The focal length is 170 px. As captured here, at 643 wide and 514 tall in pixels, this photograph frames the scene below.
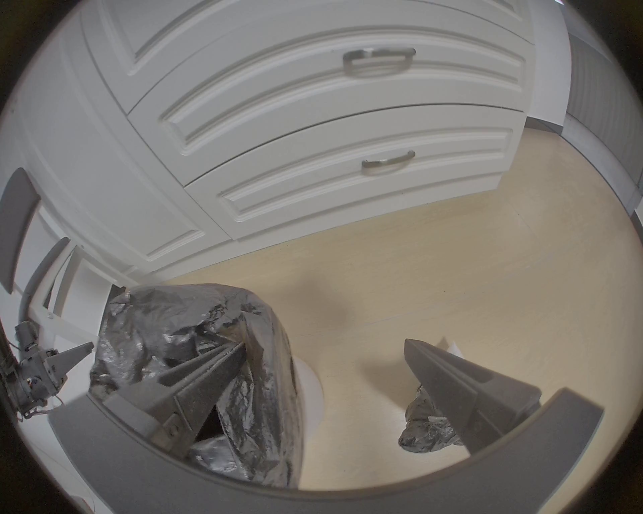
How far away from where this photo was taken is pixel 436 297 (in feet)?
0.980

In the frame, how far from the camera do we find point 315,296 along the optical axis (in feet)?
1.225

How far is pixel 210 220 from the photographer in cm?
36.1

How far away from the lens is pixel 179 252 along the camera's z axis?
0.426m

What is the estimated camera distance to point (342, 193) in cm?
35.5

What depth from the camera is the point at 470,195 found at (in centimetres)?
39.3

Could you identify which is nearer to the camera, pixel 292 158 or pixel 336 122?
pixel 336 122

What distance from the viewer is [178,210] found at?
318mm

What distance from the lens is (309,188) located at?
1.114 feet

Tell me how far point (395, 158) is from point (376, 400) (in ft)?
1.428

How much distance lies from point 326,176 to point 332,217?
0.399 feet

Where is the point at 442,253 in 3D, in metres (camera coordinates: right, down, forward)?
(0.270, -0.009, 0.340)

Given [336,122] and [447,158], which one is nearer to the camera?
[336,122]

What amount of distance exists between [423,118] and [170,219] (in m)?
0.574

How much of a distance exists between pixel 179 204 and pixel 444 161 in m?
0.591

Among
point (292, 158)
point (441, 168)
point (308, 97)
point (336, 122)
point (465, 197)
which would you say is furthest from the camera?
point (465, 197)

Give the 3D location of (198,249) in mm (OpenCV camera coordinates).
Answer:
(-351, -24, 429)

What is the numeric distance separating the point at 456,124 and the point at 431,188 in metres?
0.167

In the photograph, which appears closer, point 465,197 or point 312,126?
point 312,126

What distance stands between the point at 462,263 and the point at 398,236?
0.160m

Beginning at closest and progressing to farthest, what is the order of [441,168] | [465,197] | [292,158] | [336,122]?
1. [336,122]
2. [292,158]
3. [441,168]
4. [465,197]

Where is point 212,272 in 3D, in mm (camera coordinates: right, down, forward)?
(-353, 48, 504)

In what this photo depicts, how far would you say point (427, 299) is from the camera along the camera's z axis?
303mm
